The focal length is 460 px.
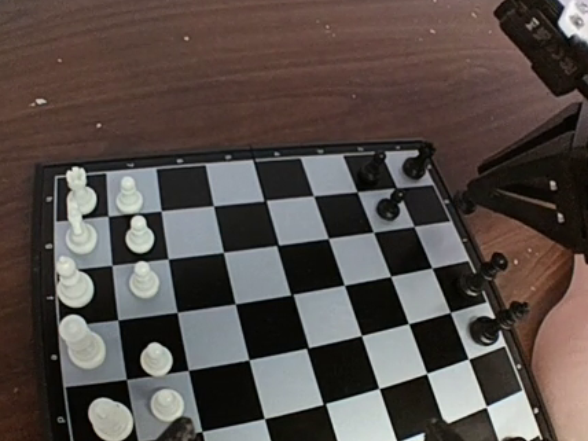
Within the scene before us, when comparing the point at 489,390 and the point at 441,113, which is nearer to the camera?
the point at 489,390

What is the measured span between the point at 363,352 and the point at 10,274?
20.8cm

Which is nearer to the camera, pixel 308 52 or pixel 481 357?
pixel 481 357

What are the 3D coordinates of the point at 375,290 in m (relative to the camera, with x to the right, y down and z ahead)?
(0.048, 0.042, 0.269)

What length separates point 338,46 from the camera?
0.42m

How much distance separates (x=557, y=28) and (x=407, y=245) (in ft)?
0.54

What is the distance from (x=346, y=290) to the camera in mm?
264

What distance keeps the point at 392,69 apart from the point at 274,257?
0.25 meters

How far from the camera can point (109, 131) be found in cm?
30.5

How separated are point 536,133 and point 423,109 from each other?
0.17 metres

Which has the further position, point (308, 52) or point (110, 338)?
point (308, 52)

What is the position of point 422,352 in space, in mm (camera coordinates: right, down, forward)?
(74, 77, 254)

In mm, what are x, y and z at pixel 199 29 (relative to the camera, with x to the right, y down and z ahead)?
(-86, -171, 386)

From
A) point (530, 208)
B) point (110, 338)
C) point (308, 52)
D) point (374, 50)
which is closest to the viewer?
point (110, 338)

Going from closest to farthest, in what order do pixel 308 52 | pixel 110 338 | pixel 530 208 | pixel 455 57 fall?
1. pixel 110 338
2. pixel 530 208
3. pixel 308 52
4. pixel 455 57

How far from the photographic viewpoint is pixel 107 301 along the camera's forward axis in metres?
0.23

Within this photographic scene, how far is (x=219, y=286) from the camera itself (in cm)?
24.8

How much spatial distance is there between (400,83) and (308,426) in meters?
0.32

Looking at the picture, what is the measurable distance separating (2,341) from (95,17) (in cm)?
29.4

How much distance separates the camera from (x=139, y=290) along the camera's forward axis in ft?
0.75

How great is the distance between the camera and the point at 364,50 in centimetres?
42.5

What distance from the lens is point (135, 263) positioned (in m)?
0.24

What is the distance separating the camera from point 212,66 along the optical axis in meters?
0.36
